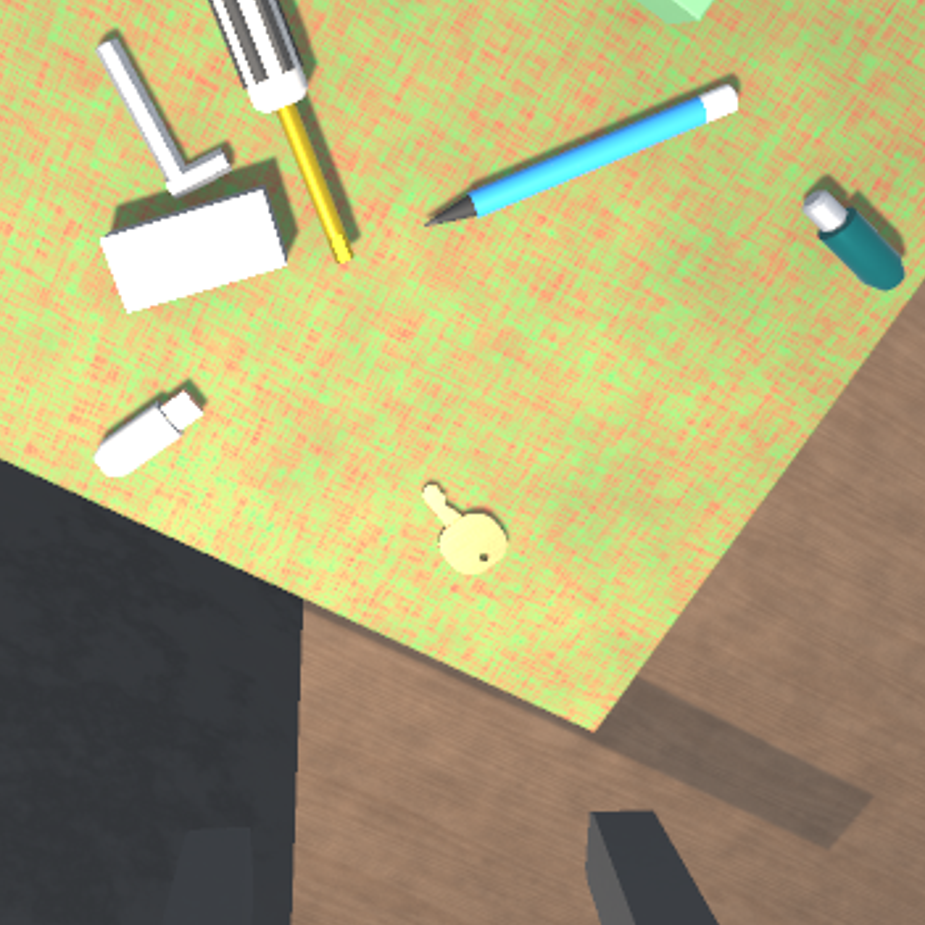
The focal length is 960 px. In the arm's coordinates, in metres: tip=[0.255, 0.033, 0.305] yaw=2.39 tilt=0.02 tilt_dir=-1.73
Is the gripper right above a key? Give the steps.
Key: pixel (465, 536)
Where the gripper would land: (352, 303)
Offset right in the image: about 0.045 m
Offset up in the image: about -0.101 m
Image right, in the arm's axes = (cos(yaw), sin(yaw)) = (cos(2.39), sin(2.39)) = (-0.731, 0.683)
Image up, in the arm's axes = (-sin(yaw), cos(yaw)) = (-0.683, -0.731)
Move = offset right * image right + offset up * image up = 0.045 * (-0.731, 0.683) + (-0.101) * (-0.683, -0.731) = (0.036, 0.105) m
Target = tip + move = (0.255, 0.033) + (0.036, 0.105) = (0.291, 0.138) m
Distance to move = sqrt(0.036^2 + 0.105^2) = 0.111 m
Lined up (within 0.02 m)? 0.111 >= 0.02, so no
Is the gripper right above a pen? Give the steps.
Pen: pixel (591, 154)
Where the gripper would land: (352, 303)
Offset right in the image: about 0.087 m
Offset up in the image: about 0.054 m
Image right, in the arm's axes = (cos(yaw), sin(yaw)) = (cos(2.39), sin(2.39)) = (-0.731, 0.683)
Image up, in the arm's axes = (-sin(yaw), cos(yaw)) = (-0.683, -0.731)
Move = offset right * image right + offset up * image up = 0.087 * (-0.731, 0.683) + 0.054 * (-0.683, -0.731) = (-0.100, 0.020) m
Target = tip + move = (0.255, 0.033) + (-0.100, 0.020) = (0.155, 0.053) m
Distance to move = sqrt((-0.100)^2 + 0.020^2) = 0.102 m
Lined up (within 0.02 m)? 0.102 >= 0.02, so no
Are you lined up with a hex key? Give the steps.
Hex key: pixel (156, 130)
Where the gripper would land: (352, 303)
Offset right in the image: about -0.069 m
Offset up in the image: about 0.067 m
Image right, in the arm's axes = (cos(yaw), sin(yaw)) = (cos(2.39), sin(2.39)) = (-0.731, 0.683)
Image up, in the arm's axes = (-sin(yaw), cos(yaw)) = (-0.683, -0.731)
Move = offset right * image right + offset up * image up = -0.069 * (-0.731, 0.683) + 0.067 * (-0.683, -0.731) = (0.005, -0.096) m
Target = tip + move = (0.255, 0.033) + (0.005, -0.096) = (0.260, -0.063) m
Distance to move = sqrt(0.005^2 + (-0.096)^2) = 0.096 m
Lined up (within 0.02 m)? 0.096 >= 0.02, so no
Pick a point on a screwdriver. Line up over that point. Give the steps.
Screwdriver: pixel (264, 56)
Where the gripper would land: (352, 303)
Offset right in the image: about -0.028 m
Offset up in the image: about 0.090 m
Image right, in the arm's axes = (cos(yaw), sin(yaw)) = (cos(2.39), sin(2.39)) = (-0.731, 0.683)
Image up, in the arm's axes = (-sin(yaw), cos(yaw)) = (-0.683, -0.731)
Move = offset right * image right + offset up * image up = -0.028 * (-0.731, 0.683) + 0.090 * (-0.683, -0.731) = (-0.041, -0.085) m
Target = tip + move = (0.255, 0.033) + (-0.041, -0.085) = (0.214, -0.052) m
Distance to move = sqrt((-0.041)^2 + (-0.085)^2) = 0.094 m
Lined up before the move (within 0.02 m)? 0.094 >= 0.02, so no
